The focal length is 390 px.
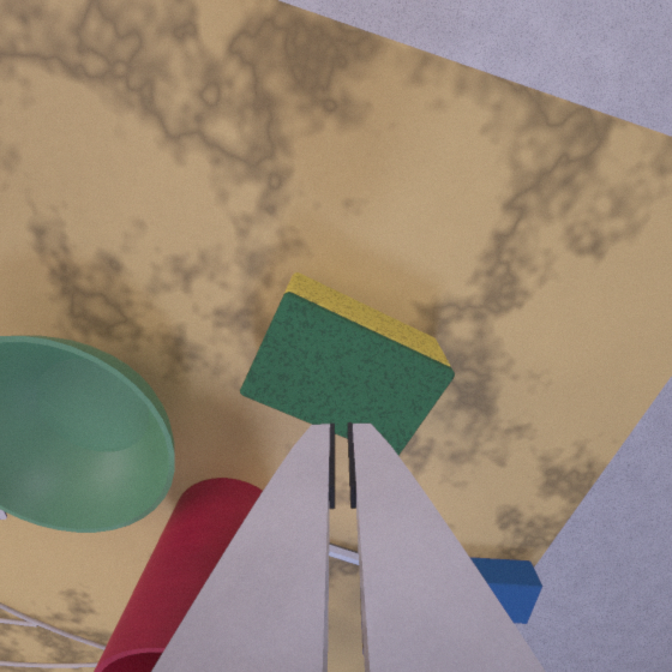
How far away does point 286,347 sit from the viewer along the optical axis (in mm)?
173

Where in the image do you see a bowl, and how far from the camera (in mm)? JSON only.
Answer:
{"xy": [79, 437], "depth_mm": 240}

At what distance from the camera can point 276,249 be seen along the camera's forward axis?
0.20 m

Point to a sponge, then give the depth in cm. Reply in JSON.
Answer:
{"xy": [346, 365], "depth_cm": 17.6}

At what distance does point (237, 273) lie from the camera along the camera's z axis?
202mm

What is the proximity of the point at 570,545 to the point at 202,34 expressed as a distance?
1676 millimetres

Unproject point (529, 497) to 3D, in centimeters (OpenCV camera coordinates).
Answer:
(13.0, 10.8, 26.0)

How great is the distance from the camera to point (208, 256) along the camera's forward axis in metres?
0.20

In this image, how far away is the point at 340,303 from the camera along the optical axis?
18.7 centimetres

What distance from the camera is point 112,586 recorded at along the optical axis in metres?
0.30

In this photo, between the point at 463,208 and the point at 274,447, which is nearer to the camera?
the point at 463,208

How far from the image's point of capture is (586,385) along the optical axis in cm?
22.5

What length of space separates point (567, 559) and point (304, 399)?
1.62m

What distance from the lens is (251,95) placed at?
17.0 cm

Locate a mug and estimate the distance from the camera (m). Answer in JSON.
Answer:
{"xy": [178, 571], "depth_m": 0.197}

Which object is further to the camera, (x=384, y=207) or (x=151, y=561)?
(x=151, y=561)

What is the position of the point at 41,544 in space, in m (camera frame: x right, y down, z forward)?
(-0.216, 0.152, 0.284)

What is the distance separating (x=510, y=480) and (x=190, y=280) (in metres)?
0.23

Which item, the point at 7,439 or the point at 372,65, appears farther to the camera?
the point at 7,439

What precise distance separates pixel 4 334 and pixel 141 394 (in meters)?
0.10
